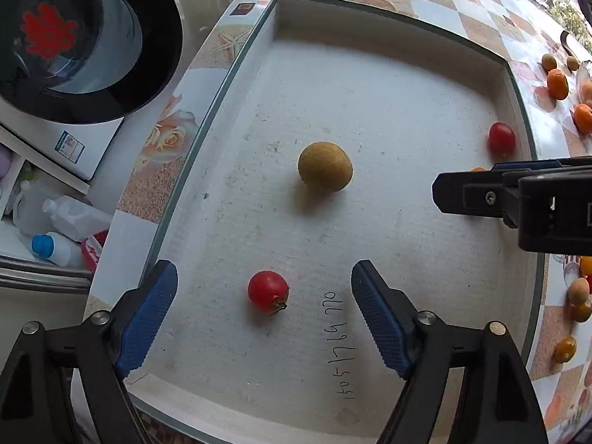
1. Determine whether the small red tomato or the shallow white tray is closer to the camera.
The small red tomato is closer to the camera.
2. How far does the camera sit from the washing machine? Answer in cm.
Looks like 33 centimetres.
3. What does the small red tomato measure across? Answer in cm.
I'd say 2 centimetres.
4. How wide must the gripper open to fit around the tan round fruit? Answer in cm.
3 centimetres or so.
